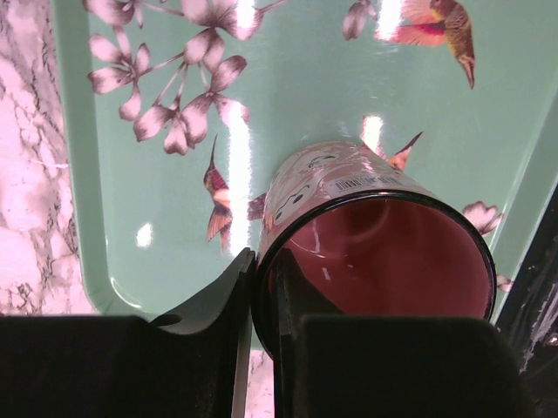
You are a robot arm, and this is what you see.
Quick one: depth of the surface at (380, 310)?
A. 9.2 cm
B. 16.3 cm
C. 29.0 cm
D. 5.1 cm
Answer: B.
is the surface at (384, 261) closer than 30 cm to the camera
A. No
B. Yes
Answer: B.
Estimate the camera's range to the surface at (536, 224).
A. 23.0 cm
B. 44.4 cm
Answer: A.
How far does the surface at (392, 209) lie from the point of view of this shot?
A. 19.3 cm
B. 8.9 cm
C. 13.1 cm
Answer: A.
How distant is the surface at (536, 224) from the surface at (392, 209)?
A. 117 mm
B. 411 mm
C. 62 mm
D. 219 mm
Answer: A.
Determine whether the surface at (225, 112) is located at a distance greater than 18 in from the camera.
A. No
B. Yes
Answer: A.
